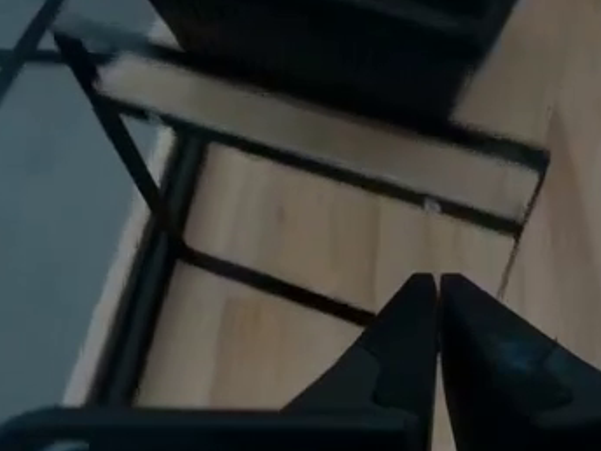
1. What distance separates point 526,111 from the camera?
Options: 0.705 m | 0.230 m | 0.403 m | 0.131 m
0.230 m
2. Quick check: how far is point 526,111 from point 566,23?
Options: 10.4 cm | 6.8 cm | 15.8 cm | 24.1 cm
6.8 cm
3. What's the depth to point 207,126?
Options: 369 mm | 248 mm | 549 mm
248 mm
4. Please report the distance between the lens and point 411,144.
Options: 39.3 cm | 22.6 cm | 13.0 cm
22.6 cm
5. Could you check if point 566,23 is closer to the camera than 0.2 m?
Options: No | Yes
No
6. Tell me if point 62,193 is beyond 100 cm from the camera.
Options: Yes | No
Yes
